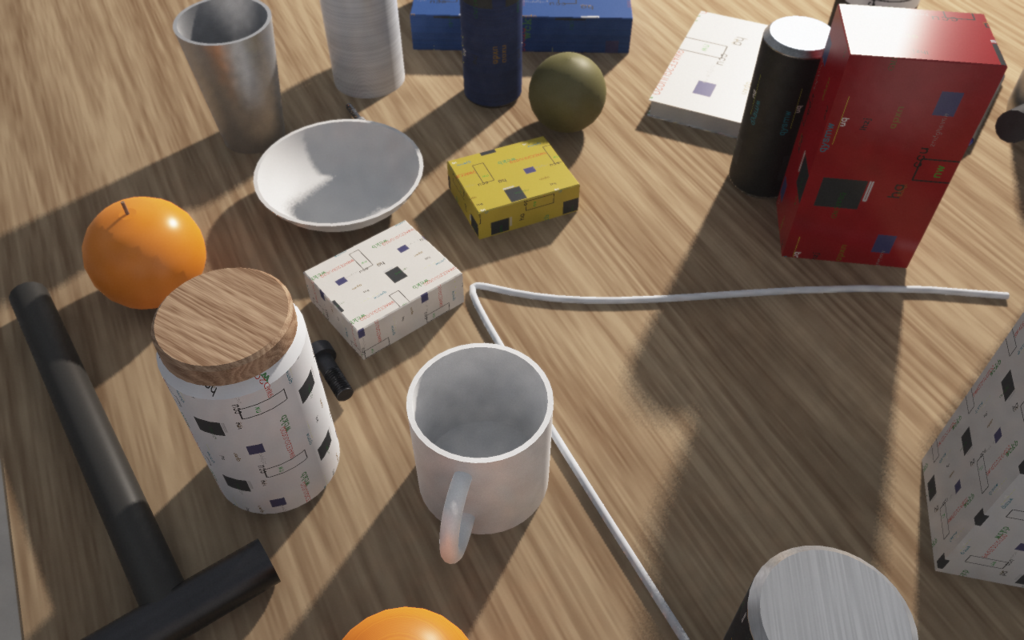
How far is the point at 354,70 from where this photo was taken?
29.65 inches

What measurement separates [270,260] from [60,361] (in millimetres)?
160

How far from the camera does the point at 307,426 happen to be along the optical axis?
1.492 ft

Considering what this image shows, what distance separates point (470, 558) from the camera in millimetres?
477

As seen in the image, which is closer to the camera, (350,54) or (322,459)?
(322,459)

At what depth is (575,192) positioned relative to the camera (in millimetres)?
655

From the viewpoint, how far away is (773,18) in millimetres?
869

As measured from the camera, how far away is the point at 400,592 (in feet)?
1.524

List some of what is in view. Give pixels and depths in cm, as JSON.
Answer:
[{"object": "jar", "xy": [248, 387], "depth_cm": 40.6}, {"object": "box", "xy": [885, 131], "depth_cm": 54.5}]

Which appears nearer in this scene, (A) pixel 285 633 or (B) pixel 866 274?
(A) pixel 285 633

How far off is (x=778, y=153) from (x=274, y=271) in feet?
1.286

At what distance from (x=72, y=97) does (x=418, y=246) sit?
0.410 metres

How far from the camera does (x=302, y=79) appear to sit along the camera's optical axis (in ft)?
2.606

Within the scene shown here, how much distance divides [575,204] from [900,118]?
23.8 cm

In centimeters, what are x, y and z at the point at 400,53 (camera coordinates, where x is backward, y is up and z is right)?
(-76.9, 24.4, -10.2)

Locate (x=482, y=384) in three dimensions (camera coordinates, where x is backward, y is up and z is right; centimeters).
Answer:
(-50.5, -3.9, -1.8)

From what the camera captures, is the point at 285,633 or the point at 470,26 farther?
the point at 470,26

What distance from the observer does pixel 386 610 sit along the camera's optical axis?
0.403 m
